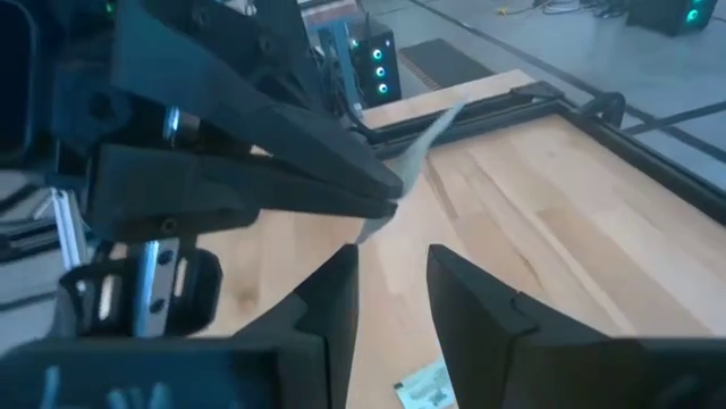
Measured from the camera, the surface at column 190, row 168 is 10.4cm away.
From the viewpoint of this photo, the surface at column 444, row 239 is 43.0cm away.
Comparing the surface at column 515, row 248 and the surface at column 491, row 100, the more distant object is the surface at column 491, row 100.
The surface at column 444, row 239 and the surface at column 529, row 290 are 10.8cm apart.
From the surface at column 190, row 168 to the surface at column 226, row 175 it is 1.3cm.
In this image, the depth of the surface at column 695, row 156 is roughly 177.3cm.
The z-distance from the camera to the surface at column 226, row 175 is 10.1cm.
